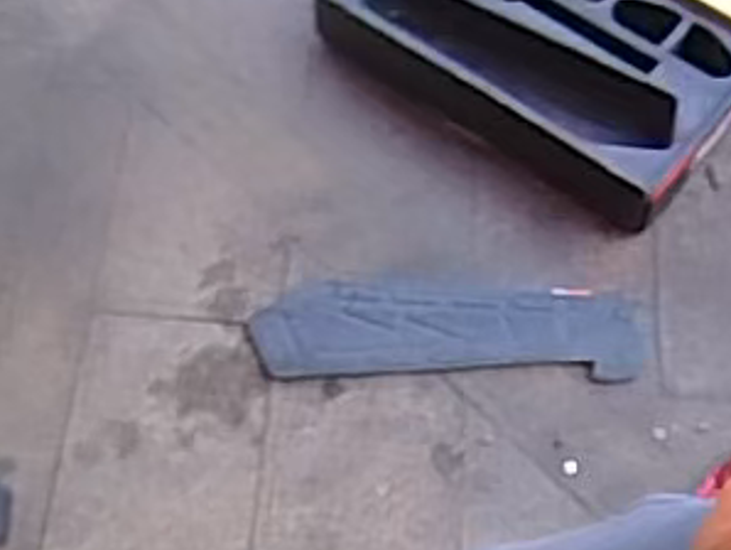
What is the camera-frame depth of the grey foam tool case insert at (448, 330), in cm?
140.8
